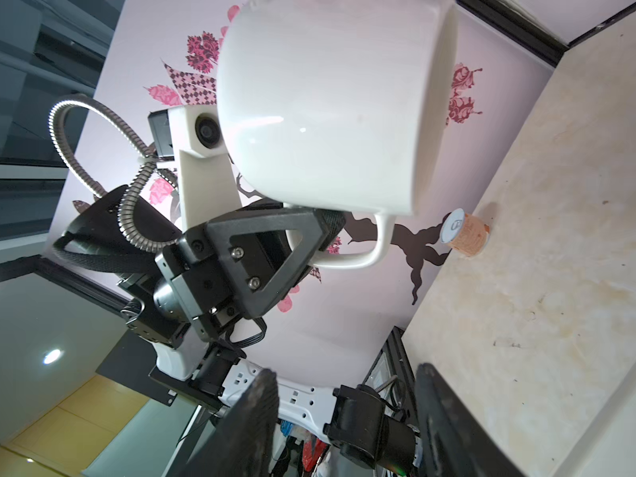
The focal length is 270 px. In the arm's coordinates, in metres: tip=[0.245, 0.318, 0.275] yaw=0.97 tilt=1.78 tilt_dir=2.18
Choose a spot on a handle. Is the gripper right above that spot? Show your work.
Handle: pixel (326, 260)
Spot straight below the gripper: below the image
Offset right in the image: about 0.019 m
Offset up in the image: about 0.062 m
Image right, in the arm's axes = (cos(yaw), sin(yaw)) = (cos(0.97), sin(0.97)) = (0.565, 0.825)
Image up, in the arm's axes = (-sin(yaw), cos(yaw)) = (-0.825, 0.565)
Move = offset right * image right + offset up * image up = 0.019 * (0.565, 0.825) + 0.062 * (-0.825, 0.565) = (-0.040, 0.051) m
Goal = tip + move = (0.245, 0.318) + (-0.040, 0.051) = (0.205, 0.369) m
Distance to move = sqrt((-0.040)^2 + 0.051^2) = 0.065 m
Lined up (within 0.02 m)? 0.065 >= 0.02, so no
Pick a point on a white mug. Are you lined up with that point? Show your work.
White mug: pixel (334, 80)
Spot straight below the gripper: below the image
Offset right in the image: about 0.082 m
Offset up in the image: about 0.003 m
Image right, in the arm's axes = (cos(yaw), sin(yaw)) = (cos(0.97), sin(0.97)) = (0.565, 0.825)
Image up, in the arm's axes = (-sin(yaw), cos(yaw)) = (-0.825, 0.565)
Move = offset right * image right + offset up * image up = 0.082 * (0.565, 0.825) + 0.003 * (-0.825, 0.565) = (0.044, 0.069) m
Goal = tip + move = (0.245, 0.318) + (0.044, 0.069) = (0.289, 0.387) m
Distance to move = sqrt(0.044^2 + 0.069^2) = 0.082 m
Lined up (within 0.02 m)? 0.082 >= 0.02, so no
